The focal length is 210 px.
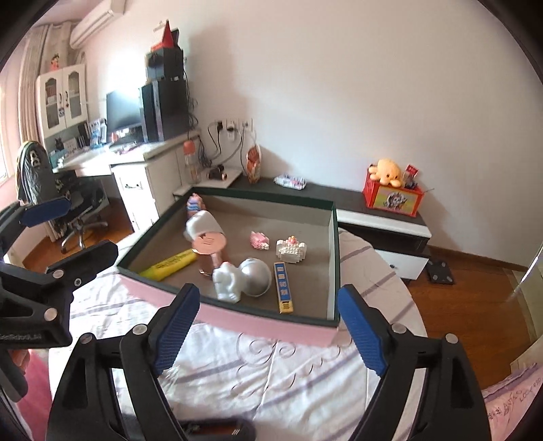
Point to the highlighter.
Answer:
(170, 265)

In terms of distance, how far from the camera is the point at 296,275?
293 mm

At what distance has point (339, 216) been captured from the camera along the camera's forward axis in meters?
0.998

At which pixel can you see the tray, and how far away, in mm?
[334,258], 262 mm

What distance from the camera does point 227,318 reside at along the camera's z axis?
209 millimetres

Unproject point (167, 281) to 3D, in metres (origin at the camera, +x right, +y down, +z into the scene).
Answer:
(-0.146, 0.072, 0.274)

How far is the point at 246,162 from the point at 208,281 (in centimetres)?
116.9

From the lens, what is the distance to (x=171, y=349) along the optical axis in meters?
0.070

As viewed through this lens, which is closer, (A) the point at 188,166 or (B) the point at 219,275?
(B) the point at 219,275

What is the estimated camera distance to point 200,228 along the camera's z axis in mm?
304

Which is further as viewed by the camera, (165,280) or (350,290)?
(165,280)

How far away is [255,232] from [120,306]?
0.257 meters

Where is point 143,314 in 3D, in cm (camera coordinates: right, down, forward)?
(-16.7, 11.1, 23.0)

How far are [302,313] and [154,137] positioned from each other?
120.3 cm

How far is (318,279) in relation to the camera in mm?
286

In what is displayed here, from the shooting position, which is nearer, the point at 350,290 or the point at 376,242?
the point at 350,290

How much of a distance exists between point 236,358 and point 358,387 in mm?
138

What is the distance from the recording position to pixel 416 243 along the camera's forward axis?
96.3 cm

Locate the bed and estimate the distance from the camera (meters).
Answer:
[272,373], 0.184 meters

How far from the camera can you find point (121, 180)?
95.2 cm
